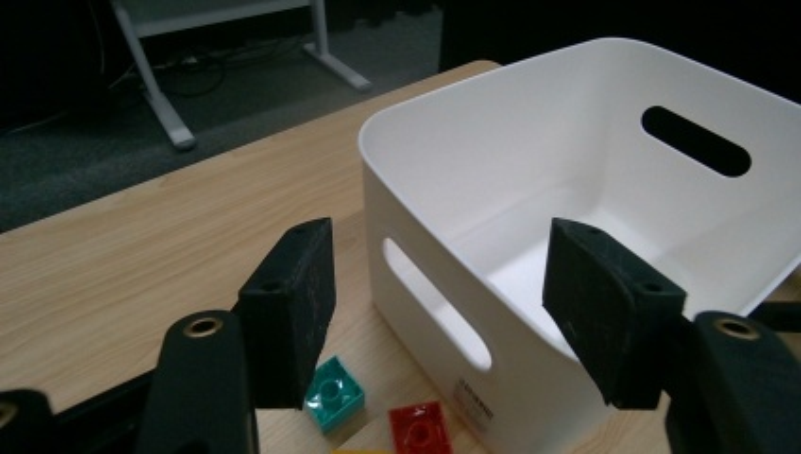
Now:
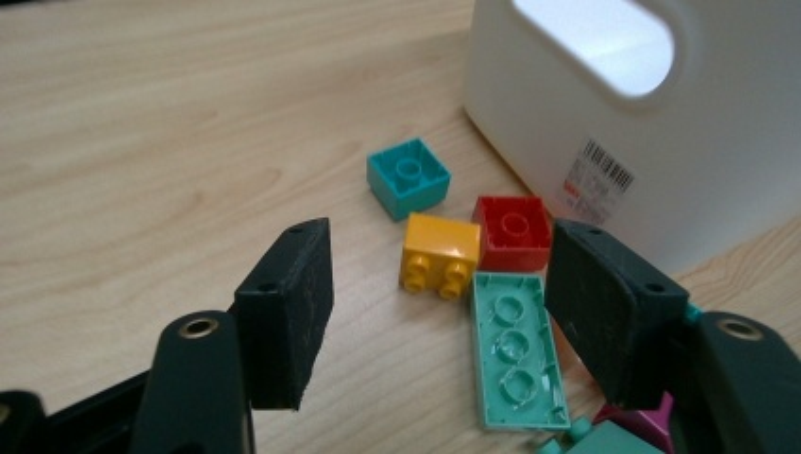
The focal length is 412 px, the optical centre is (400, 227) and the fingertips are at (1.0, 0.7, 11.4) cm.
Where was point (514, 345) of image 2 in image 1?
out of view
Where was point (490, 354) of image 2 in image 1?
out of view
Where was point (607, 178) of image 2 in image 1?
[478, 406]
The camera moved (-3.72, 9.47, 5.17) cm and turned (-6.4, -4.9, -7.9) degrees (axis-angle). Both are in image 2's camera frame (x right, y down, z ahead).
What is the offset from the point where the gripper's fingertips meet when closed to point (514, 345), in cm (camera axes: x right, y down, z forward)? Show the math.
Same point in image 1: out of view, so can't triangulate
Depth by eye ≈ 17.2 cm
Right of the camera = (x - centre x) · depth / focal length = (514 - 400) · 17.2 / 412 = 4.8 cm
Down from the camera = (y - centre y) · depth / focal length = (345 - 227) · 17.2 / 412 = 4.9 cm
From the fingertips = (right, down, depth) - fingertips = (4.8, 4.9, 17.2) - (1.0, 0.7, 11.4) = (3.8, 4.2, 5.8) cm
Between the fingers? no
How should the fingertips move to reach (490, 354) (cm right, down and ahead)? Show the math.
Same point in image 1: out of view, so can't triangulate
Depth by eye ≈ 16.9 cm
Right of the camera = (x - centre x) · depth / focal length = (490 - 400) · 16.9 / 412 = 3.7 cm
Down from the camera = (y - centre y) · depth / focal length = (354 - 227) · 16.9 / 412 = 5.2 cm
From the fingertips = (right, down, depth) - fingertips = (3.7, 5.2, 16.9) - (1.0, 0.7, 11.4) = (2.7, 4.5, 5.5) cm
Between the fingers? no
